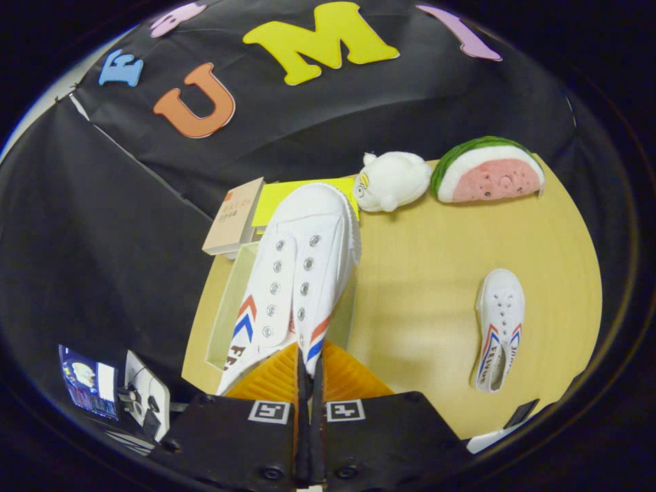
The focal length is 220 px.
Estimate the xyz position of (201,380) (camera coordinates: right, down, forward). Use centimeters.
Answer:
(-34.1, 43.1, 42.0)

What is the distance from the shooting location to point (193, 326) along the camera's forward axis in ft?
1.78

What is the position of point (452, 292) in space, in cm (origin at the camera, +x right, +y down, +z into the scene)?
(23.3, 9.7, 35.5)

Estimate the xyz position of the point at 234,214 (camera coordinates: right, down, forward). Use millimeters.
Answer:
(-270, -105, 592)

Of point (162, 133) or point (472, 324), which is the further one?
point (162, 133)

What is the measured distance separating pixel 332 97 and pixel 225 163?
483 mm

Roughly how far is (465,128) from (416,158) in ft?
1.07

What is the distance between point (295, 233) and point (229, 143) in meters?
0.72

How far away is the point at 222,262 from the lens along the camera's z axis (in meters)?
0.66

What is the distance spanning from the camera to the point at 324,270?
13.6 cm

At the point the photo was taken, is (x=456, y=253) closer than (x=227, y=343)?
No

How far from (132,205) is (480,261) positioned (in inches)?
45.78

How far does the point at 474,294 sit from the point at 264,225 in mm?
494

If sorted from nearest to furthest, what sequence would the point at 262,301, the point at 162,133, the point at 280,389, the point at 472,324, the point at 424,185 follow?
the point at 280,389 → the point at 262,301 → the point at 472,324 → the point at 424,185 → the point at 162,133

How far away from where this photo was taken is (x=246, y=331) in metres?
0.14

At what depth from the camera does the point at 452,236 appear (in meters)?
0.42

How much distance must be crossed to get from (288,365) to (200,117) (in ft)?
2.77

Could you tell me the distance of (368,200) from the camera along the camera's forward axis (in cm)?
50.0

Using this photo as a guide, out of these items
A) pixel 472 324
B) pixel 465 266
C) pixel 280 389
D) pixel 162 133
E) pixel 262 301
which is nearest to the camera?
pixel 280 389

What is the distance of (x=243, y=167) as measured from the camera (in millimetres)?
742

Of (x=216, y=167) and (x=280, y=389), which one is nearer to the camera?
(x=280, y=389)

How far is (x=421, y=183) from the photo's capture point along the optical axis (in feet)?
1.45

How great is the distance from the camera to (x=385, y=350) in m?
0.34
